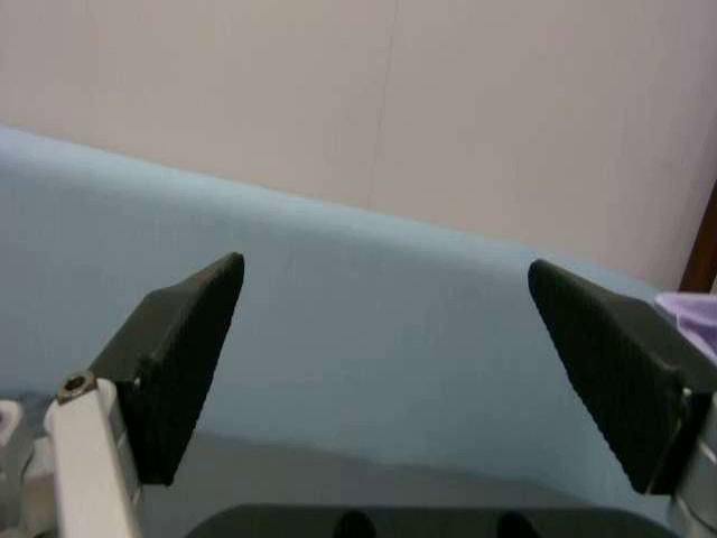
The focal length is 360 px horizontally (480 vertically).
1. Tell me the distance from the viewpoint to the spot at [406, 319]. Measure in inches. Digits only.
29.4
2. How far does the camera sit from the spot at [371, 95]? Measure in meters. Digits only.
0.733
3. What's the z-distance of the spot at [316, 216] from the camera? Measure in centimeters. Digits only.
71.8
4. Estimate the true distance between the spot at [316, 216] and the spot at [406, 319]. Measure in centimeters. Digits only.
24.1
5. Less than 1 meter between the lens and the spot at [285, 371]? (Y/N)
Y
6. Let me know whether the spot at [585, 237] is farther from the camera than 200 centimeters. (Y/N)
N
